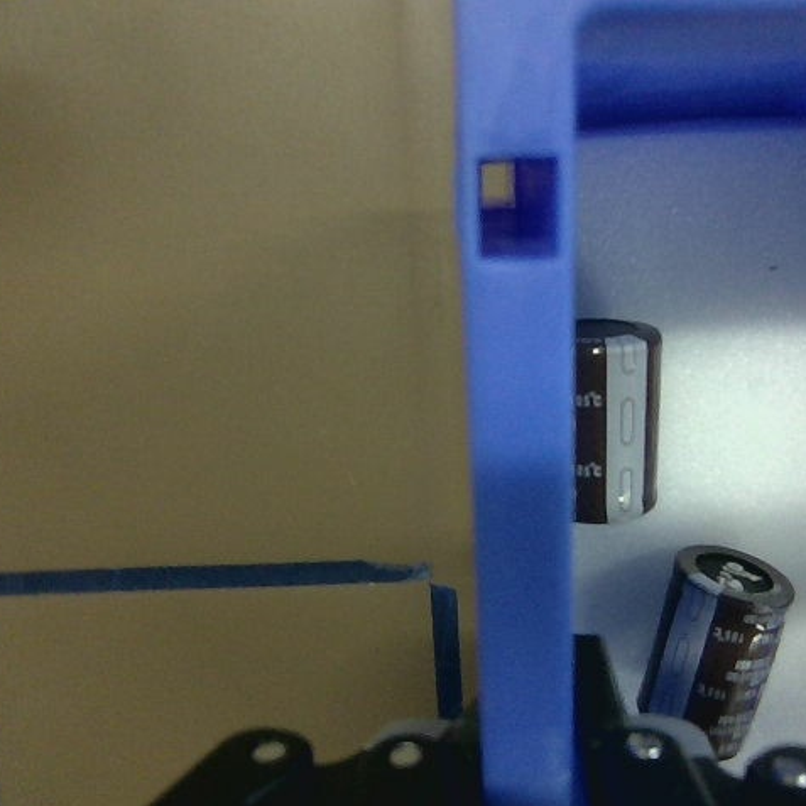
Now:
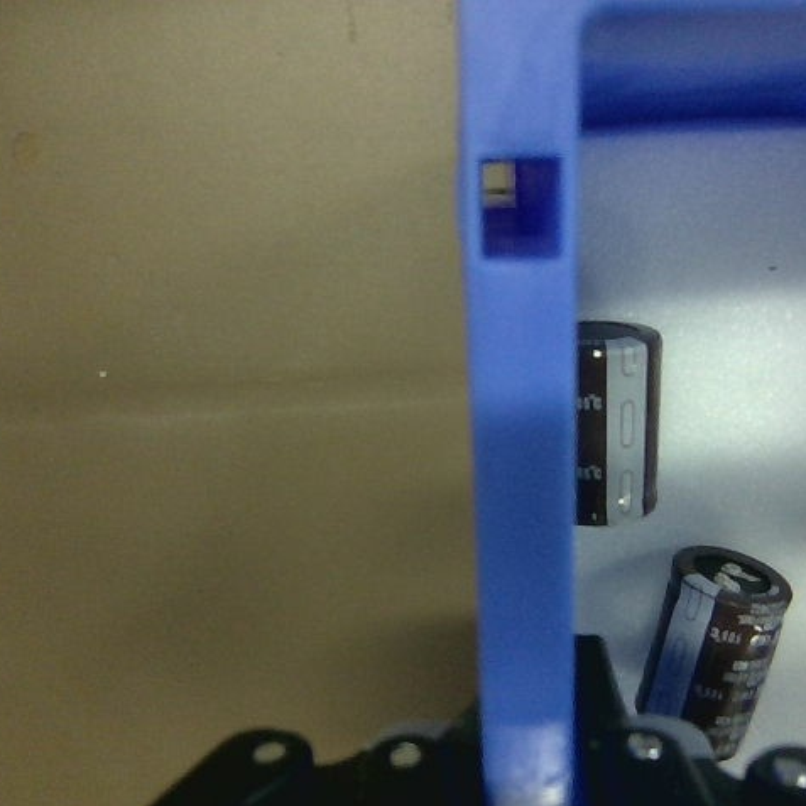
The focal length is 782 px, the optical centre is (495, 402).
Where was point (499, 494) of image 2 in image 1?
moved
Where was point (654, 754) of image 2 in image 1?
on the gripper
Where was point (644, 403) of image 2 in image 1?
moved
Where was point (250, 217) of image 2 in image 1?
out of view
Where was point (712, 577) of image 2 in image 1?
moved
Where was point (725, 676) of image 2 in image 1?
moved
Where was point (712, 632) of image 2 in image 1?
moved
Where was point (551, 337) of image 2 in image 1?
moved
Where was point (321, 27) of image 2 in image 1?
out of view
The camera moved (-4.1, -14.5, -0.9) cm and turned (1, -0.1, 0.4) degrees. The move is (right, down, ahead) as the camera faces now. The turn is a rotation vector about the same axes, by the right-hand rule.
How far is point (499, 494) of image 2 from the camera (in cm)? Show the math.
Match in image 1: it moved, so can't triangulate
Estimated depth ~ 8.8 cm
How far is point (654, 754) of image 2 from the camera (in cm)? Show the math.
Match in image 1: it moves with the camera, so can't triangulate
Estimated depth ~ 11.1 cm
